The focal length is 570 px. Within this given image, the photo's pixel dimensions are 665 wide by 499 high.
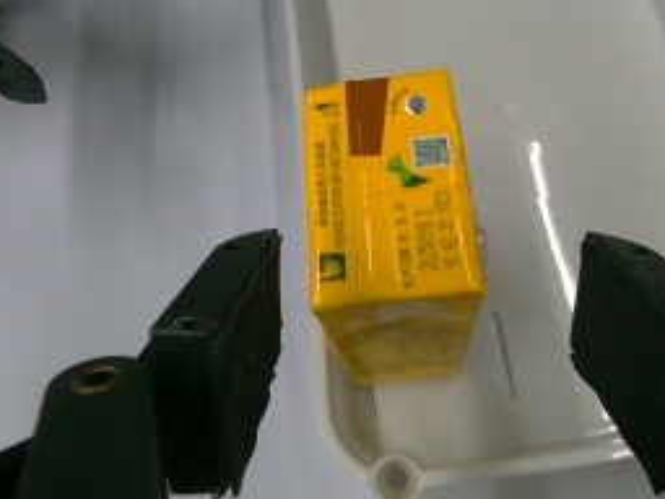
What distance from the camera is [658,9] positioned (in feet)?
0.894

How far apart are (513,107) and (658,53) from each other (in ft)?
0.262

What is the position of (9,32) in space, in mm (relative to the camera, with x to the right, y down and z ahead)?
(-177, -120, 317)

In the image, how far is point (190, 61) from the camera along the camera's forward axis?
29.8 centimetres

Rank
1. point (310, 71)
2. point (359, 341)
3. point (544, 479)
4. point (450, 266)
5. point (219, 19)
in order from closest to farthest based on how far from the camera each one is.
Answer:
point (450, 266)
point (359, 341)
point (544, 479)
point (310, 71)
point (219, 19)

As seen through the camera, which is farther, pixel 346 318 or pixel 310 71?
pixel 310 71

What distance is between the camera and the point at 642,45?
0.875ft

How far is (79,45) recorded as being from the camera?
1.015ft

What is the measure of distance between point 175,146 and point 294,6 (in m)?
0.088

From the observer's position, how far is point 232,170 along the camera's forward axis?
10.65 inches

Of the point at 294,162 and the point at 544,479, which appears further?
the point at 294,162

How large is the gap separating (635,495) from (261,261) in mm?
184

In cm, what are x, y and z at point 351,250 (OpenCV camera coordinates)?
(0.5, 0.0, 13.2)

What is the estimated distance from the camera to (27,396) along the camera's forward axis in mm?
240

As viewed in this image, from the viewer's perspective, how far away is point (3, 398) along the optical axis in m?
0.241

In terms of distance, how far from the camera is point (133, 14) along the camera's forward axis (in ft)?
1.029

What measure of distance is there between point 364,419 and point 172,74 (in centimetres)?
19.9
